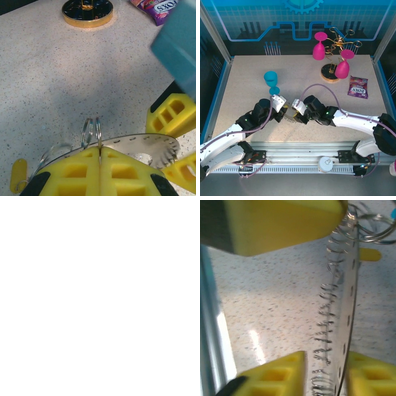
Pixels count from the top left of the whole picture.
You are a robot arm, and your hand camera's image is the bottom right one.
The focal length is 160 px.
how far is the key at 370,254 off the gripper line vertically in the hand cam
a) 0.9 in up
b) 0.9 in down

a

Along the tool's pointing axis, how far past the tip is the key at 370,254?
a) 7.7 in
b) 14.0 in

a

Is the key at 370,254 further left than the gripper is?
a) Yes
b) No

b

